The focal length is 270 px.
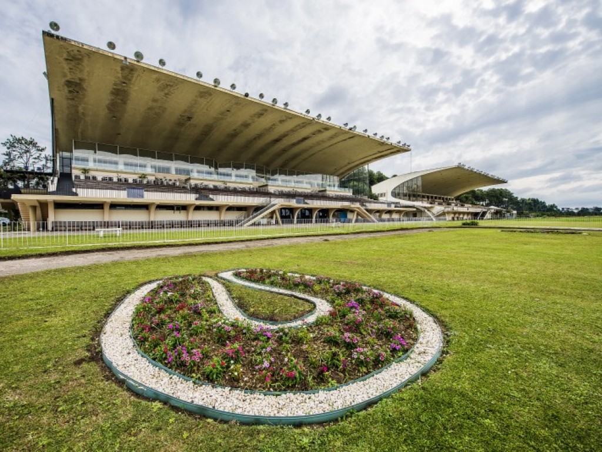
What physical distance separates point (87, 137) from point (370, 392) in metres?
57.2

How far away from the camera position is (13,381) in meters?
3.77

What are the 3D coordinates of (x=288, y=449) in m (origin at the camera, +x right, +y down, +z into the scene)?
(-0.13, 2.28, 2.76)

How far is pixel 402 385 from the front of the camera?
12.5ft

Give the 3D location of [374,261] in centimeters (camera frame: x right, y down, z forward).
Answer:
(367, 177, 1344)

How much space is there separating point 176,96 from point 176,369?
41.4 m

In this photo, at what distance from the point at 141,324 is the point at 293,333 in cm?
312

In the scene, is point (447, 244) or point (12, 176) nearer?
point (447, 244)

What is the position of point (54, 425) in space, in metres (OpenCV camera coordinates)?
(-2.72, 2.21, 2.99)

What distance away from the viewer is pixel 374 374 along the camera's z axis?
13.4ft

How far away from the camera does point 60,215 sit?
2992cm

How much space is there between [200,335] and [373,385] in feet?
10.6

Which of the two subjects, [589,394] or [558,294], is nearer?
[589,394]

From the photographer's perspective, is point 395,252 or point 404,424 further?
point 395,252

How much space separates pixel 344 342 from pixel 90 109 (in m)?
48.1

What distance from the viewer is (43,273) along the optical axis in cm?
1031

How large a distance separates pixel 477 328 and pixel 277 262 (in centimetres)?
916

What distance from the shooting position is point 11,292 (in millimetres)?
7906

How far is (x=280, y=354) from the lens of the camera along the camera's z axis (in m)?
4.47

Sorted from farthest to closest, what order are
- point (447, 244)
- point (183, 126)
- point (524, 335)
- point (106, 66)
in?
1. point (183, 126)
2. point (106, 66)
3. point (447, 244)
4. point (524, 335)

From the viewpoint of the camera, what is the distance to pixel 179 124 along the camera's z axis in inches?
1734

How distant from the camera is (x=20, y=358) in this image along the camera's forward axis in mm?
4340

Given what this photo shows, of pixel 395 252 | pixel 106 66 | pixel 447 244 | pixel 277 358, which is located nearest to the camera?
pixel 277 358
